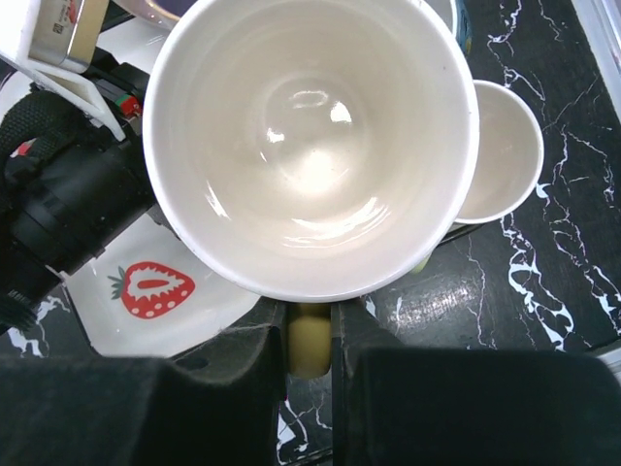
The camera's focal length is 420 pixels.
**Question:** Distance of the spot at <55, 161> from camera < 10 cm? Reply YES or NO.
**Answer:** NO

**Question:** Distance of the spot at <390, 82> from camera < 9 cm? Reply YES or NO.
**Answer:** NO

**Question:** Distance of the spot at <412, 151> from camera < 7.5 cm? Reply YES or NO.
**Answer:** NO

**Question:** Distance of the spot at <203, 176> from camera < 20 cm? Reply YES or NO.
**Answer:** YES

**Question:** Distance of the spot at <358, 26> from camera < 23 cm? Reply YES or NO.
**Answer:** YES

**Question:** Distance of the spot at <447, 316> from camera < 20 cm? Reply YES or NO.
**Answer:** NO

